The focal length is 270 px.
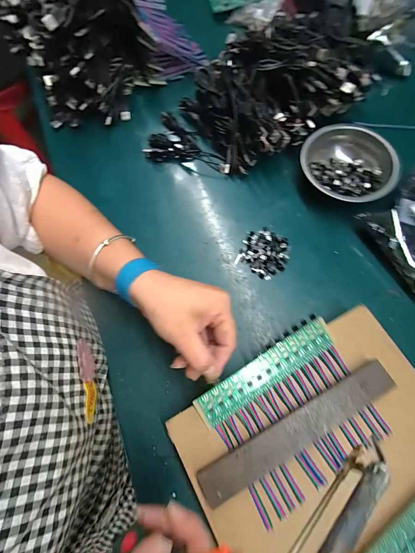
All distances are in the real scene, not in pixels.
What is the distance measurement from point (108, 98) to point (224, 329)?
0.41 metres

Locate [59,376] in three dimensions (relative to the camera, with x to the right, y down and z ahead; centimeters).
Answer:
(-12.1, 8.2, 21.9)

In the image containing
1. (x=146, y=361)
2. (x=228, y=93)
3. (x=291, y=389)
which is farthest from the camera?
(x=228, y=93)

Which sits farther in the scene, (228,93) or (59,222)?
(228,93)

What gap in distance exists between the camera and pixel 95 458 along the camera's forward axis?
274 mm

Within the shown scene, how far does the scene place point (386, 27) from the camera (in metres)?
0.46

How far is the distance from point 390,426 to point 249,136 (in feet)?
1.28

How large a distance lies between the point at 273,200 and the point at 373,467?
0.33 metres

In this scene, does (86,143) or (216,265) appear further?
(86,143)

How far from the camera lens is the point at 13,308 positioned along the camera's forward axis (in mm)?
202

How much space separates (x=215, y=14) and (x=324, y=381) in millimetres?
702

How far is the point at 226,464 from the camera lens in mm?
247

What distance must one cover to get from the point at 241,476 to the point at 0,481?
186mm

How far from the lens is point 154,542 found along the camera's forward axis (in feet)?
0.55

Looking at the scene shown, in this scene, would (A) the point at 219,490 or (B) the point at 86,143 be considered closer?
(A) the point at 219,490

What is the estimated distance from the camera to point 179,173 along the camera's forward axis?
0.42 meters

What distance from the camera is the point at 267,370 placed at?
28.4 centimetres

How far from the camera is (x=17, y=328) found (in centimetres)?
20.1

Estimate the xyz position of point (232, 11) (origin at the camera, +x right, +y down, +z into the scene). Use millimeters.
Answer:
(50, -531, 535)

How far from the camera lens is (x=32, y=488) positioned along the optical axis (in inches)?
6.98

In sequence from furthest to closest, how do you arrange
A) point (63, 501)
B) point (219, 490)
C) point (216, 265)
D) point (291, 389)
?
point (216, 265) > point (291, 389) > point (219, 490) > point (63, 501)

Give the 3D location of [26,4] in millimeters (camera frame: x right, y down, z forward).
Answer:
(-267, -401, 393)

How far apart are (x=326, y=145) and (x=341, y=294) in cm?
23.6
